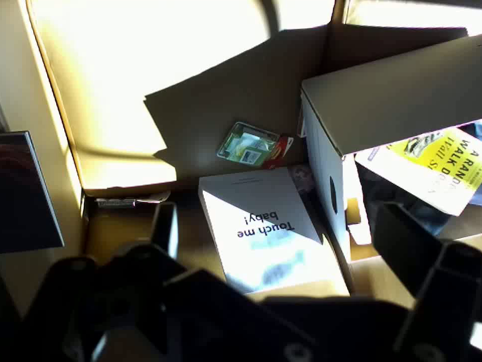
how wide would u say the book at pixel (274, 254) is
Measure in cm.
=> 22.6 centimetres
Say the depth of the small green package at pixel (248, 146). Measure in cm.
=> 86.5 centimetres
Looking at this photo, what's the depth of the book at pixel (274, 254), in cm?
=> 78.5 centimetres
